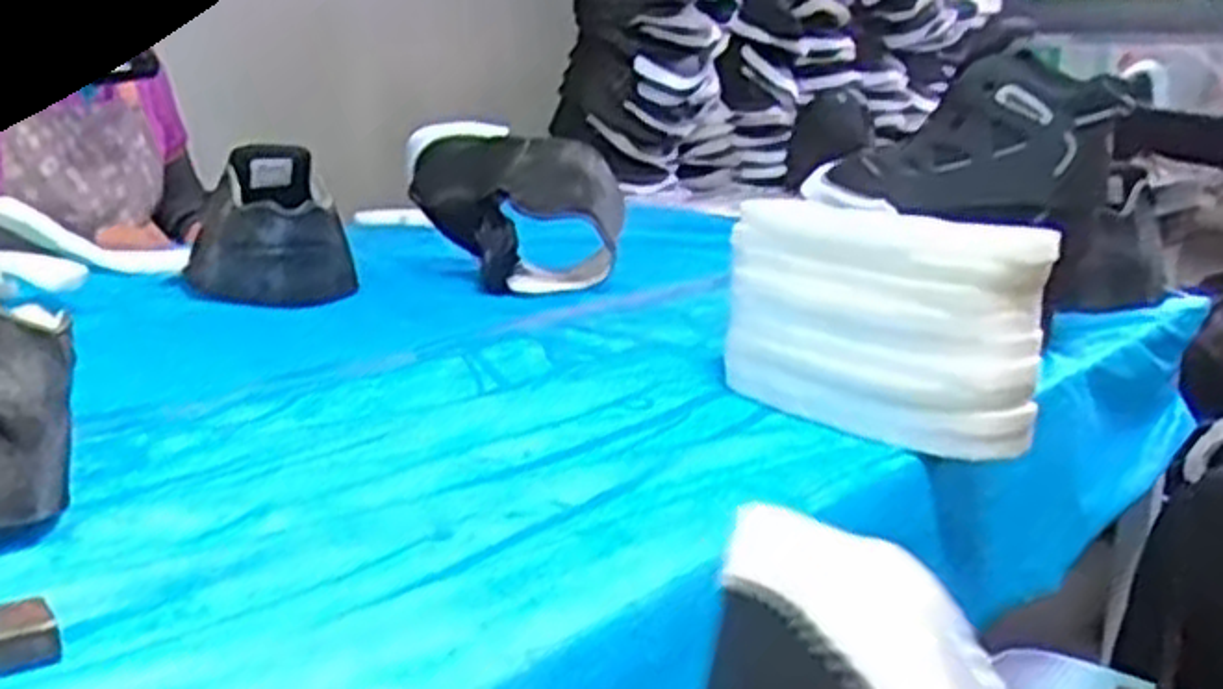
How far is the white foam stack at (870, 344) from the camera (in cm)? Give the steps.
Opposite edges: (728, 316), (1042, 352)
True span ≈ 24.2 cm
Apparent span = √((1042 − 728)² + (352 − 316)²) = 316 px
Focal length ≈ 1190 px
Distance from the camera = focal length × true span ÷ apparent span = 1190 × 24.2 ÷ 316 = 91.1 cm
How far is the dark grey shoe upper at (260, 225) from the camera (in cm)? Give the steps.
Opposite edges: (183, 270), (357, 270)
True span ≈ 19.1 cm
Apparent span = 357 − 183 = 174 px
Distance from the camera = focal length × true span ÷ apparent span = 1190 × 19.1 ÷ 174 = 130.6 cm
